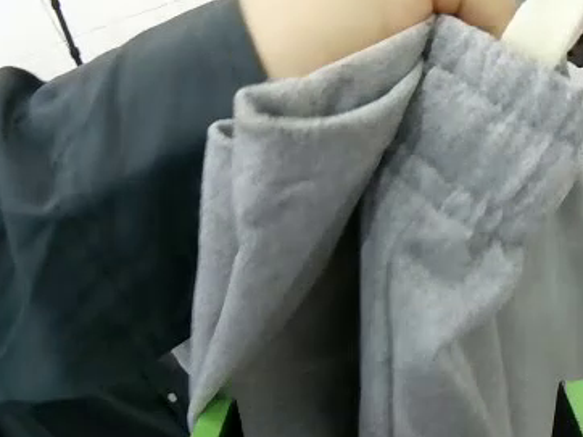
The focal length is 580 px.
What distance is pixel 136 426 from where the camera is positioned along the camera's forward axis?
0.57m

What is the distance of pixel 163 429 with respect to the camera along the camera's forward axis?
1.968 feet

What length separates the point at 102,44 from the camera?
2071 mm

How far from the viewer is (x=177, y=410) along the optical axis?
2.054ft

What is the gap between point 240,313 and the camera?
113 mm

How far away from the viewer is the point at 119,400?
0.57 metres

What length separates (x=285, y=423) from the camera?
0.13 m
